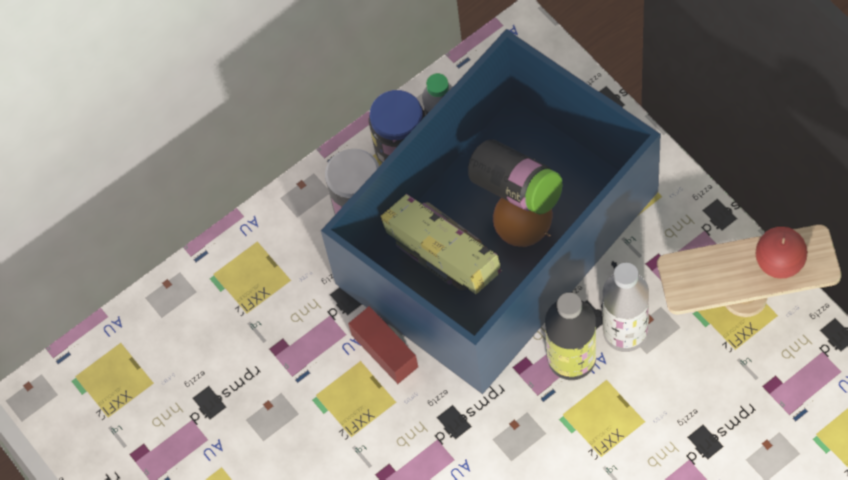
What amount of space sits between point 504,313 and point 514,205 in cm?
21.1

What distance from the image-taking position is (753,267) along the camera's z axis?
9.488 feet

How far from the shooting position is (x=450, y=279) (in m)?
2.972

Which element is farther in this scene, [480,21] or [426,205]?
[480,21]

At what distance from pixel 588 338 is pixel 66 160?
2.629 ft

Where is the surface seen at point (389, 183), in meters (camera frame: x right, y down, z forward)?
(-0.046, -0.075, 2.948)

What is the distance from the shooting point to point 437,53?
363.3cm

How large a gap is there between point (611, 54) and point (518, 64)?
3.549ft

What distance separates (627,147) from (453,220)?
26.1 centimetres

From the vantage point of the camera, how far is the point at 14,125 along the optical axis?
2971mm

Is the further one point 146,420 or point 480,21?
point 480,21

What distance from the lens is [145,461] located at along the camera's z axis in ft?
9.651

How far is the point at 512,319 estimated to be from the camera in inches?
112.34

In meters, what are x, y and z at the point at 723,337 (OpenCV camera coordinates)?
(0.397, 0.129, 2.954)

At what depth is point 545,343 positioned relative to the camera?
2.969 meters

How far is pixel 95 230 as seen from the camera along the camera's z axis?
3.318 meters

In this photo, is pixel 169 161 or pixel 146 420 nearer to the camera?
pixel 146 420
